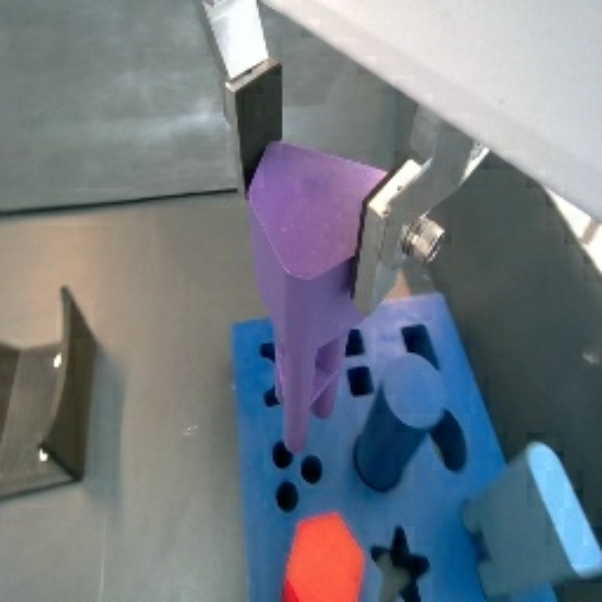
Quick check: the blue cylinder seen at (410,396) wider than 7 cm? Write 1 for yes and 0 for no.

0

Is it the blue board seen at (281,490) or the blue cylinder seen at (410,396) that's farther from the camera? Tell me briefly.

Looks like the blue board.

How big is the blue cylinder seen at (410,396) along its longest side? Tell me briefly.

around 9.8 cm

